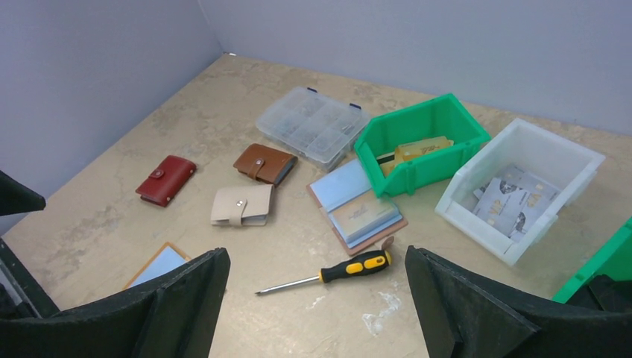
true length of the red wallet near (170, 175) ... 107 mm
sensor-to-screwdriver near (372, 261) distance ... 441 mm
viewer distance to the red wallet near (170, 175) ... 646 mm
